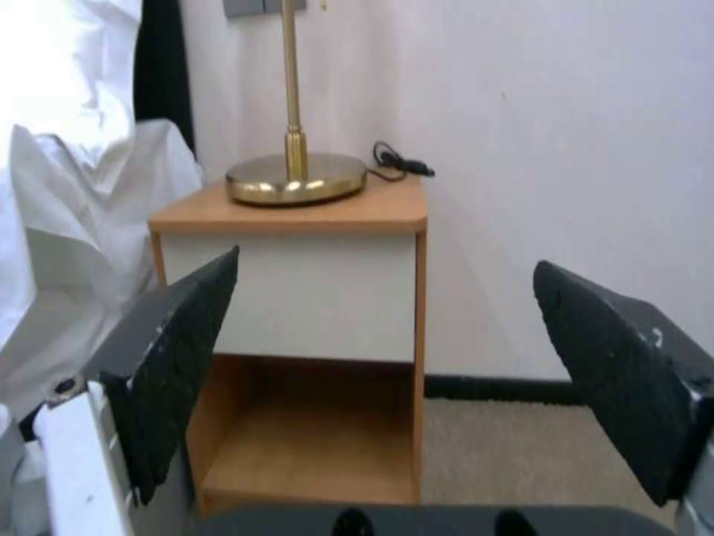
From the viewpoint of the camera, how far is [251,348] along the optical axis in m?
0.55

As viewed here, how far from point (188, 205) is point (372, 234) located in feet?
0.98

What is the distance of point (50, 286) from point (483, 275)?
0.76 meters

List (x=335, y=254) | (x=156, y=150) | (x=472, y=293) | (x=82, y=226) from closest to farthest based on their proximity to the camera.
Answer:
(x=82, y=226) → (x=335, y=254) → (x=156, y=150) → (x=472, y=293)

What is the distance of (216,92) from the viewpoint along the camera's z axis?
79.2cm

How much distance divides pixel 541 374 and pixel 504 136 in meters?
0.45

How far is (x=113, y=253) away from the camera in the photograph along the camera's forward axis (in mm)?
532

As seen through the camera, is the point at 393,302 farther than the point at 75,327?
Yes

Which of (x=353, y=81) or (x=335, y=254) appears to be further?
(x=353, y=81)

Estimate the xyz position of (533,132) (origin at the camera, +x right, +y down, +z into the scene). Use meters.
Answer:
(0.362, -0.204, 0.740)

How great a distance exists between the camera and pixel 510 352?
0.88m

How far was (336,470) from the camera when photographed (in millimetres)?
673

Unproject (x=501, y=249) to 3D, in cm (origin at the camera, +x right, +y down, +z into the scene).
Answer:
(32.4, -2.8, 81.1)

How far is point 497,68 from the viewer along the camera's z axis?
718mm

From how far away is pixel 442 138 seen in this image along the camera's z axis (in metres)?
0.76

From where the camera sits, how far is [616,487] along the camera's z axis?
28.09 inches

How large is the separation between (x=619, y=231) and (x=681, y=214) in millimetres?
116

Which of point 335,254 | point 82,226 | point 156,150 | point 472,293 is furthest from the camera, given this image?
point 472,293

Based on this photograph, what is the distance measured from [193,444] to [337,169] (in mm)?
427

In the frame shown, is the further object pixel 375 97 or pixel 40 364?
pixel 375 97

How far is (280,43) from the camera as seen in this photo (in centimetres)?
75.4

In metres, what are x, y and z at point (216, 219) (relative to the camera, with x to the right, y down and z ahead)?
(-0.190, -0.047, 0.494)

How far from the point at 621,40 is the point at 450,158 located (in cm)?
34.7
